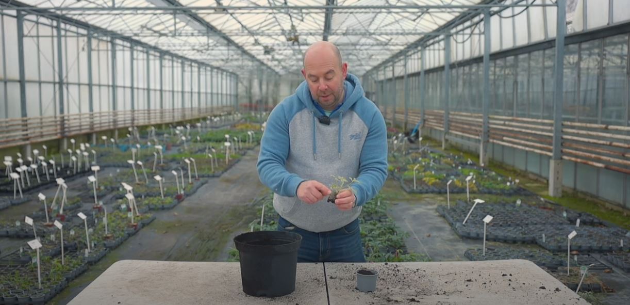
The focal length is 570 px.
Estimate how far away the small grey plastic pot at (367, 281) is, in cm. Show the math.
Opposite edges: (367, 268), (367, 292)
Real span: about 9.9 cm
Span in the image = 292 - 268 = 24 px
Depth = focal length * real span / span in the image = 570 * 9.9 / 24 = 235.1 cm
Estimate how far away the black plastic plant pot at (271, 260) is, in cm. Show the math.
Opposite edges: (233, 239), (301, 239)
Real span: about 27.0 cm
Span in the image = 301 - 233 = 68 px
Depth = focal length * real span / span in the image = 570 * 27.0 / 68 = 226.3 cm
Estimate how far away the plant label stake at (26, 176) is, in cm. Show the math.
Opposite edges: (23, 165), (27, 186)
Real span: about 39.0 cm
Span in the image = sqrt((27 - 23)^2 + (186 - 165)^2) = 21 px
Depth = focal length * real span / span in the image = 570 * 39.0 / 21 = 1058.6 cm
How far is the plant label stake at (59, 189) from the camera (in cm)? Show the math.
Opposite edges: (59, 177), (53, 209)
Real span: about 41.0 cm
Span in the image = sqrt((59 - 53)^2 + (209 - 177)^2) = 33 px
Depth = focal length * real span / span in the image = 570 * 41.0 / 33 = 708.2 cm
